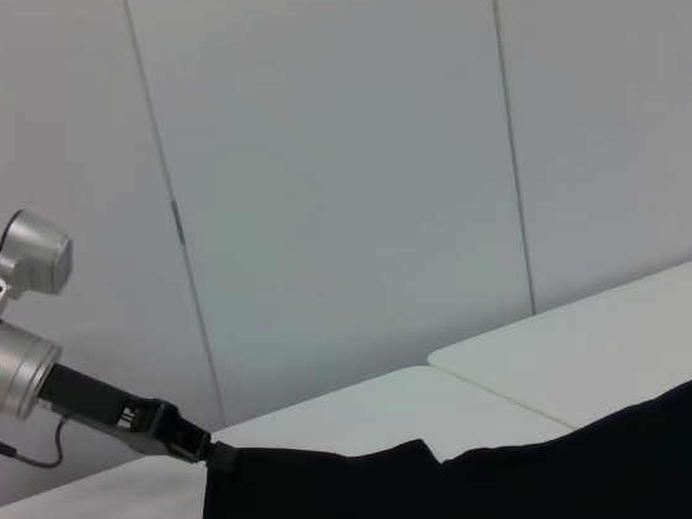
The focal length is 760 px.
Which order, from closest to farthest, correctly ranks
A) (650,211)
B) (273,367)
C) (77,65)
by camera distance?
(77,65) → (273,367) → (650,211)

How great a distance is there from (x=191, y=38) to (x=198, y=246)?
0.209 metres

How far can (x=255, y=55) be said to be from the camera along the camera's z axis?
2.565ft

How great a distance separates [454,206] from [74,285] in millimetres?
430

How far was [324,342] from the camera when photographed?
863 mm

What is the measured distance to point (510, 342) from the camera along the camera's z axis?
852 millimetres

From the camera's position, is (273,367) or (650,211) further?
(650,211)

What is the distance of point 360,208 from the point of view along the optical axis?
0.853 metres

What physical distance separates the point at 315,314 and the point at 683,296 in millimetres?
426

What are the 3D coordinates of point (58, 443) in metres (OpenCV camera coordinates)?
(-0.285, 0.182, 0.759)

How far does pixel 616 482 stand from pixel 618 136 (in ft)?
1.816

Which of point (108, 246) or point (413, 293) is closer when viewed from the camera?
point (108, 246)

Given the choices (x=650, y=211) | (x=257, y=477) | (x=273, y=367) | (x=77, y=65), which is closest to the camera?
(x=257, y=477)

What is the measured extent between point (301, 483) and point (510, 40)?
1.868ft

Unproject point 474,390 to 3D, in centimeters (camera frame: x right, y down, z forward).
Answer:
(12.5, 12.8, 74.3)

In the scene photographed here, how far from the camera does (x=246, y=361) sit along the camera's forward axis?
0.833 metres

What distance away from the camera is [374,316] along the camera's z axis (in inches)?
34.71

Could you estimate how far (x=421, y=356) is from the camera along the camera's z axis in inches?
35.83

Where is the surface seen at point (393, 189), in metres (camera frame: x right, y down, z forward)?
(0.054, -0.079, 0.864)

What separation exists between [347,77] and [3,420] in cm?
49.2

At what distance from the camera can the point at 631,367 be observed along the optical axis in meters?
0.722

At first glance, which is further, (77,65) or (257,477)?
(77,65)

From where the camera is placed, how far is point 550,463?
57.0 cm
